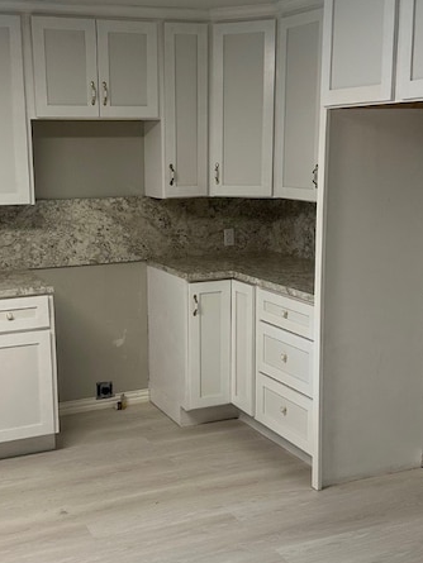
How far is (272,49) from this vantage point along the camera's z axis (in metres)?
4.06

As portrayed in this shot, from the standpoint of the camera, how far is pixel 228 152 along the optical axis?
4.28m

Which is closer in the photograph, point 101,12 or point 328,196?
point 328,196

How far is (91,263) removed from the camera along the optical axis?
14.7 ft

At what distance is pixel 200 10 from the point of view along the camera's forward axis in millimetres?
4148

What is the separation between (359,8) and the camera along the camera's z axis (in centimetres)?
305

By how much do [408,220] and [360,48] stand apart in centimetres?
88

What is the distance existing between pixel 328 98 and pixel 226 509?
1.86 metres

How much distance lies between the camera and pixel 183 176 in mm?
4309

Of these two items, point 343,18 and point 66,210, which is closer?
point 343,18

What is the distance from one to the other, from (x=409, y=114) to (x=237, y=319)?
1.41 m

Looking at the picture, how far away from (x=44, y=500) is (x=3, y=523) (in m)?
0.25

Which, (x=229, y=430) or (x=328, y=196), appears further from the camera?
(x=229, y=430)

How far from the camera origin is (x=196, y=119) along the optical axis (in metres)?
4.28

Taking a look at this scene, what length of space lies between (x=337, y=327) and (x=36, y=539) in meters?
1.61

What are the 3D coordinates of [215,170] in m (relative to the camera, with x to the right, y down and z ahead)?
(0.02, -0.64, 4.32)

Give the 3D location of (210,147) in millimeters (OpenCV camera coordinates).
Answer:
(-7, -771, 4319)

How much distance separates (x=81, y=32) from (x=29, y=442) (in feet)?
7.20

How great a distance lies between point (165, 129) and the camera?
13.8 feet

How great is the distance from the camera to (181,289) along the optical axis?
414 centimetres

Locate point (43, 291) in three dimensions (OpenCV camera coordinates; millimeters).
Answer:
(-860, 52, 3775)
